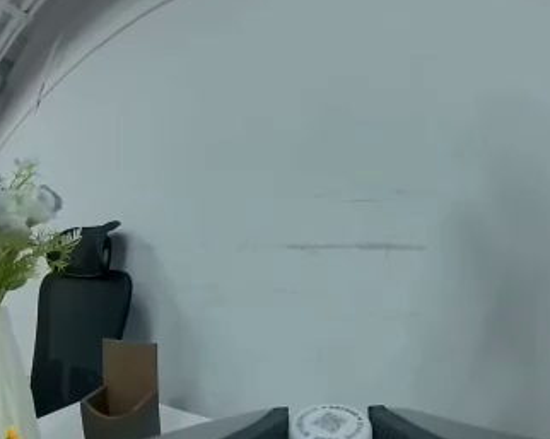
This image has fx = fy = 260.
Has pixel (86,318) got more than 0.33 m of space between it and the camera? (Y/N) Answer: Y
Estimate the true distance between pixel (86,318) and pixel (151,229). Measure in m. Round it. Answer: 0.31
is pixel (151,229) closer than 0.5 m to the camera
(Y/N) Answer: N
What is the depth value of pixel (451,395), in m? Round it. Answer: 0.36
